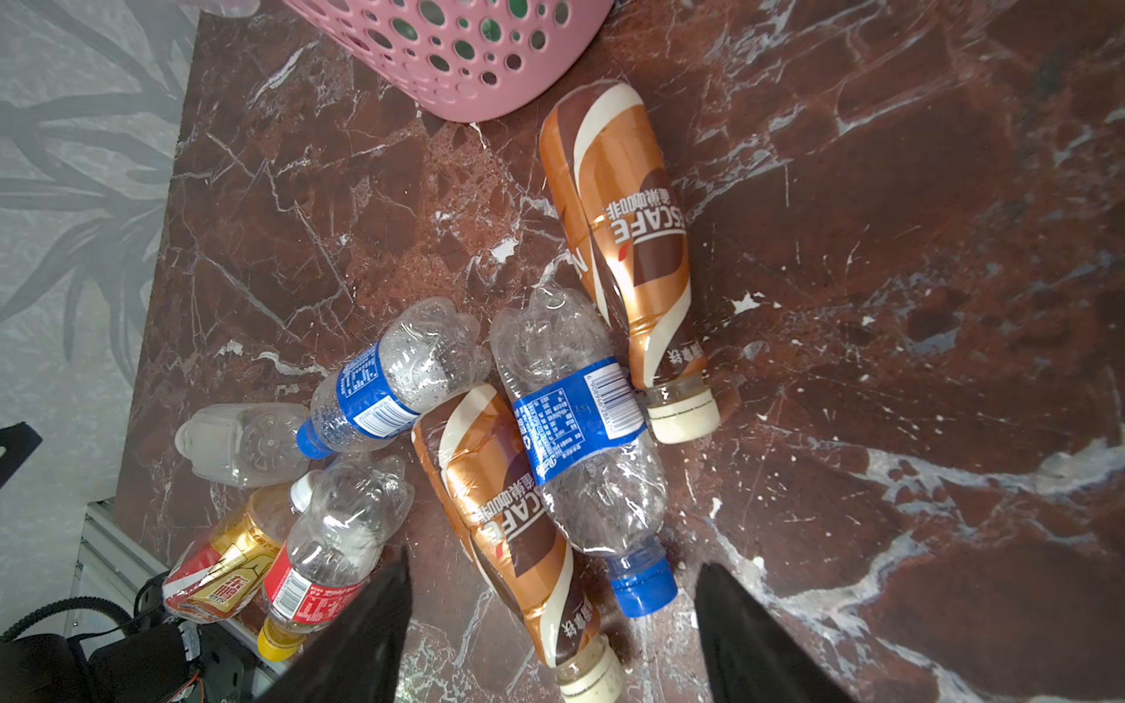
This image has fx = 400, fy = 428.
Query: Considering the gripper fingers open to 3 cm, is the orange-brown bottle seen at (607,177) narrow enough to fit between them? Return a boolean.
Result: False
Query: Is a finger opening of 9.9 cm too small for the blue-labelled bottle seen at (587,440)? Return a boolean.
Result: False
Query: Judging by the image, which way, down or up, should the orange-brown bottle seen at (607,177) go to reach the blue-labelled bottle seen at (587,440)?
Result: down
